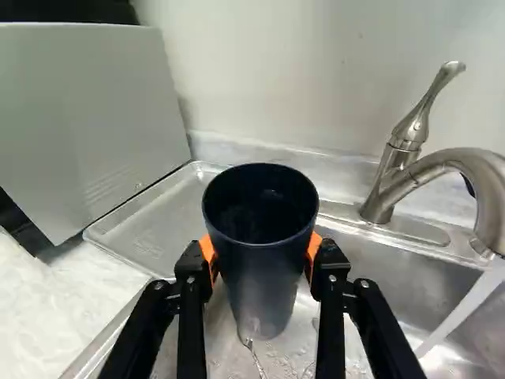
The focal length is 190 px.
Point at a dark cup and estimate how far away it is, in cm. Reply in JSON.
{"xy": [260, 207], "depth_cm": 18.1}
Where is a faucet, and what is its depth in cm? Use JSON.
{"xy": [402, 174], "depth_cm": 26.3}
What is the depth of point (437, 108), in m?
0.330
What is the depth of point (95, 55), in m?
0.287
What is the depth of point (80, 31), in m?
0.262
